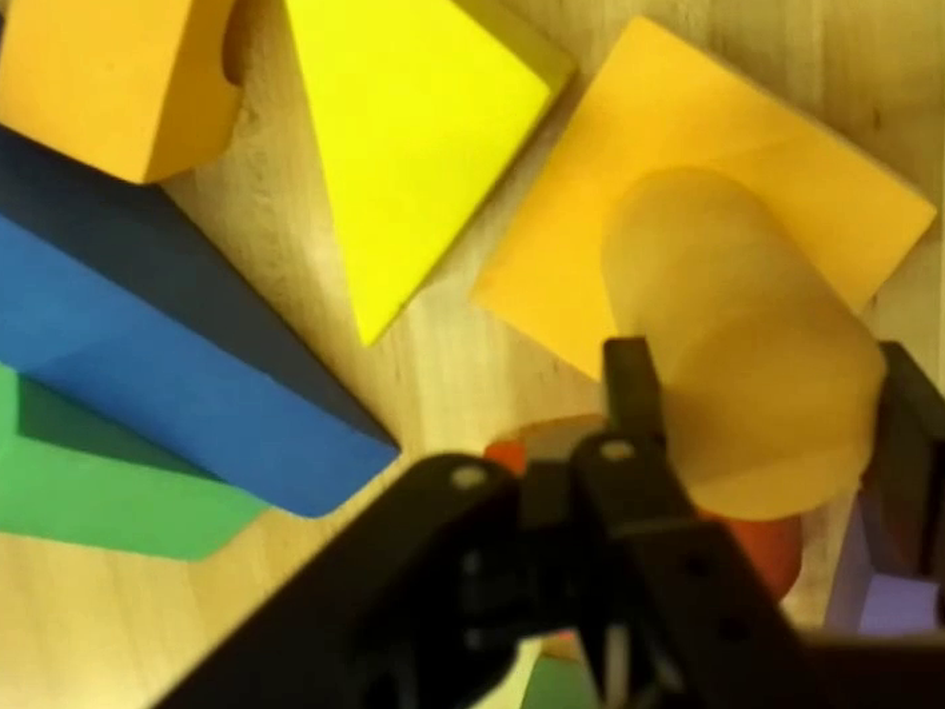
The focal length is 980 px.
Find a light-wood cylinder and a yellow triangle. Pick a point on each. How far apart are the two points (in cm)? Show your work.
Light-wood cylinder: at (768, 359), depth ≈ 14.5 cm
Yellow triangle: at (435, 79), depth ≈ 19.6 cm
Gap in the image plane ≈ 7.8 cm
Depth gap = 19.6 - 14.5 = 5.1 cm
Straight-line distance = √(gap in the image plane² + depth gap²) = √(7.8² + 5.1²) = 9.3 cm
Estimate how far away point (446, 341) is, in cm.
25.7
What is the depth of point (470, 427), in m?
0.264
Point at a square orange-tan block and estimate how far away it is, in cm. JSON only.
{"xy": [672, 112], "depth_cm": 20.7}
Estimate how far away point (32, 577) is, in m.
0.305
